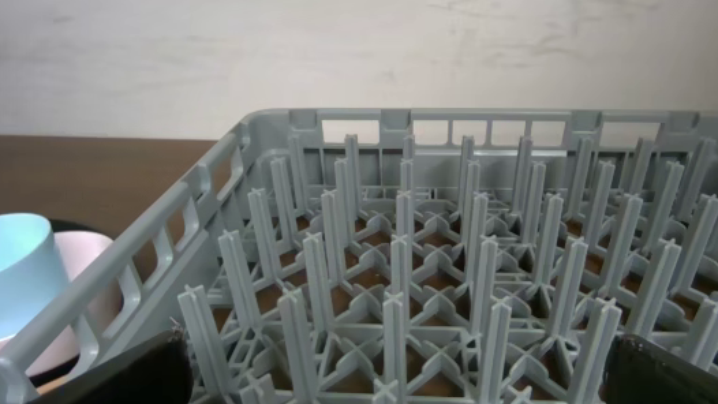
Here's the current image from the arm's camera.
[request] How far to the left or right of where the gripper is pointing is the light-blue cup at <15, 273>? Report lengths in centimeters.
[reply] left by 22.5 centimeters
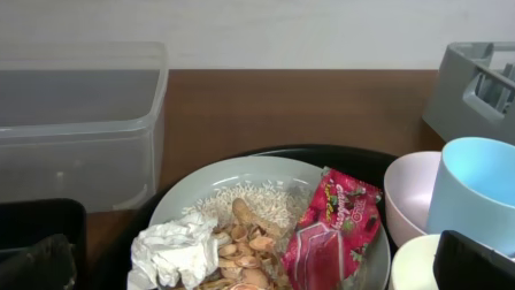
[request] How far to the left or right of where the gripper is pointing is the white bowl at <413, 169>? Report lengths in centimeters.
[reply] right by 13.9 centimeters
